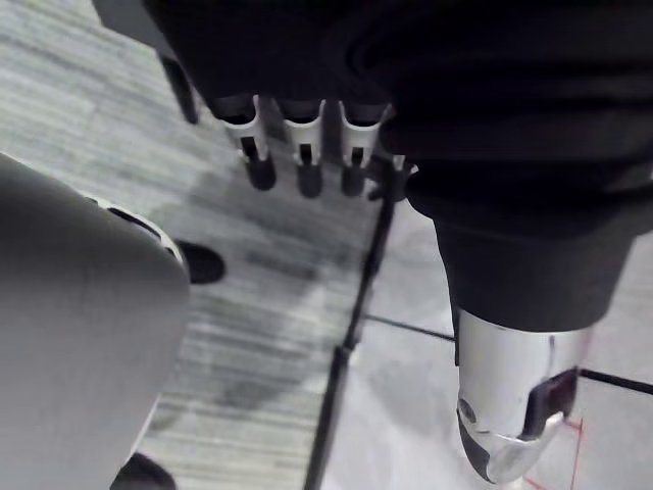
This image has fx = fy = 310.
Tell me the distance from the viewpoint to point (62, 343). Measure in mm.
100 millimeters
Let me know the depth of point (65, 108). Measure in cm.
49.4 centimeters
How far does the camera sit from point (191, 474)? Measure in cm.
52.3 centimeters
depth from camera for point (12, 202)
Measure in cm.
8.8 centimeters
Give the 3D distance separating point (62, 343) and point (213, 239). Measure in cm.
48.5 centimeters
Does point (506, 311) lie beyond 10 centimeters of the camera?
No
